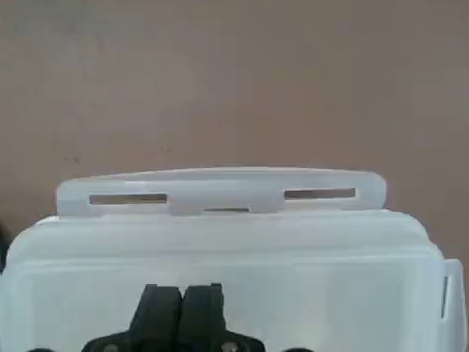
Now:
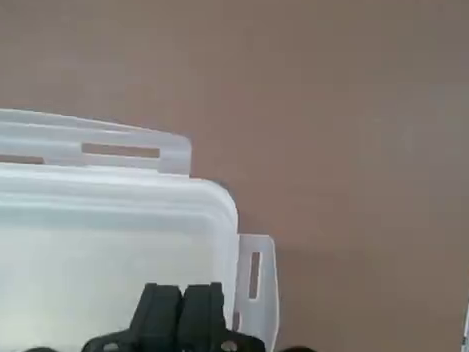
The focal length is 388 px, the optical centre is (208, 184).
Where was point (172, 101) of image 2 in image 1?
[301, 118]
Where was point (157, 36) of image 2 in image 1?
[283, 55]
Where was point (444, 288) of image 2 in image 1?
out of view
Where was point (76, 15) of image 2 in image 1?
[205, 43]
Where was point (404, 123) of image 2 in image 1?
out of view
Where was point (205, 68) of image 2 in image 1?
[331, 82]
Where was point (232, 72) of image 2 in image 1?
[357, 83]
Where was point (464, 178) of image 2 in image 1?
out of view
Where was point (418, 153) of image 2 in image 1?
out of view
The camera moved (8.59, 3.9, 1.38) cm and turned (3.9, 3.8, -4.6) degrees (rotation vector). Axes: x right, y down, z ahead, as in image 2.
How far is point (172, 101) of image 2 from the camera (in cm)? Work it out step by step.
In image 1: (301, 118)
Lens distortion: small
Without the rotation = (301, 118) rotated by (-3.9, -3.8, 4.6) degrees = (277, 152)
Shift in x = 277 - 172 = 105 px
Pixels from centre = 277 - 208 = 69 px
Depth = (focal length · move right - pixels from centre · move ahead) / shift = (388 · 8.59 - 69 · 1.38) / 105 = (3332.92 - 95.22) / 105 = 3237.7 / 105 = 30.8 cm
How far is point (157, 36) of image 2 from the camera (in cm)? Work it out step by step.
In image 1: (283, 55)
Lens distortion: small
Without the rotation = (283, 55) rotated by (-3.9, -3.8, 4.6) degrees = (264, 90)
Shift in x = 264 - 157 = 107 px
Pixels from centre = 264 - 208 = 56 px
Depth = (focal length · move right - pixels from centre · move ahead) / shift = (388 · 8.59 - 56 · 1.38) / 107 = (3332.92 - 77.28) / 107 = 3255.64 / 107 = 30.4 cm
